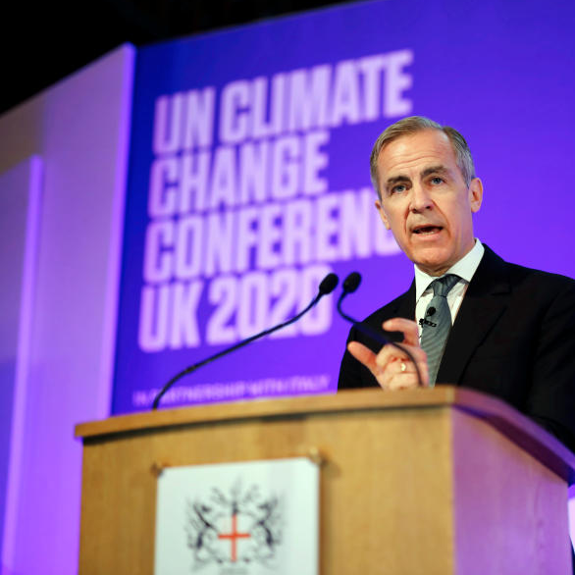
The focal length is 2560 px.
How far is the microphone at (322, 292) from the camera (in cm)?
339.1
